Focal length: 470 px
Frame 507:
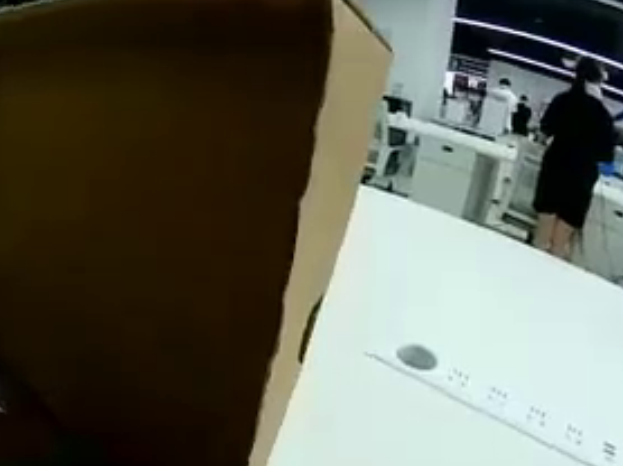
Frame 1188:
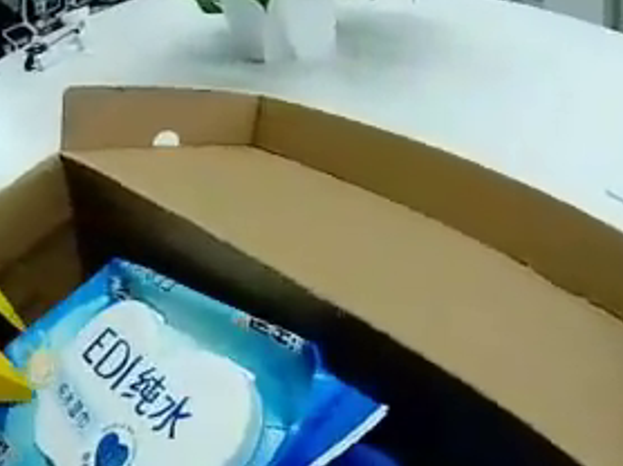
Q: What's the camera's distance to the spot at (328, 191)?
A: Close to 0.27 meters.
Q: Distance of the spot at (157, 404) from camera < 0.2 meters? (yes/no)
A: yes
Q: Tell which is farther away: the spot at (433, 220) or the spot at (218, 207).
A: I'd go with the spot at (433, 220).
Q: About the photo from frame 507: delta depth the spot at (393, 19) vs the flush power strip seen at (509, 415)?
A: The spot at (393, 19) sits 4.90 meters further back.
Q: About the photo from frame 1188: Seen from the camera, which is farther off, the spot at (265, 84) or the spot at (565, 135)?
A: Farther: the spot at (265, 84)
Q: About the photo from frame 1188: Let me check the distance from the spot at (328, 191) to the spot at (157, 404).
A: About 0.16 meters apart.
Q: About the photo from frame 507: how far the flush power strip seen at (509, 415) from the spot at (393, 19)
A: Best guess: 5.69 meters.
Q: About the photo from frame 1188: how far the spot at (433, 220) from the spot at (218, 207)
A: approx 0.14 meters
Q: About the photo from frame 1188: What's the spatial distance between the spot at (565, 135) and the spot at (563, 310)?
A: My estimate is 0.25 meters.
